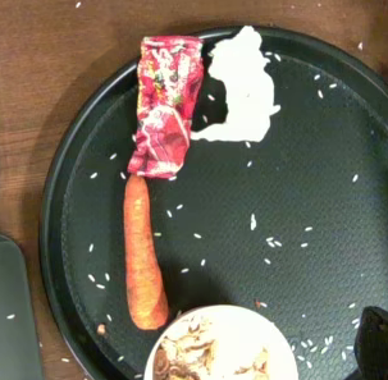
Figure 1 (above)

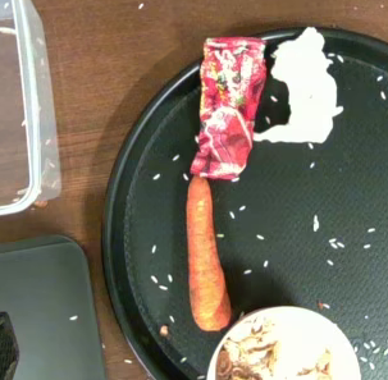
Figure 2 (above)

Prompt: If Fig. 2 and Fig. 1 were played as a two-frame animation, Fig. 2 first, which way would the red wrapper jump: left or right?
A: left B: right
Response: A: left

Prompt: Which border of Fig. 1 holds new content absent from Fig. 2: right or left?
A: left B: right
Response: B: right

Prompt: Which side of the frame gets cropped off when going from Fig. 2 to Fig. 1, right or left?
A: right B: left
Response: B: left

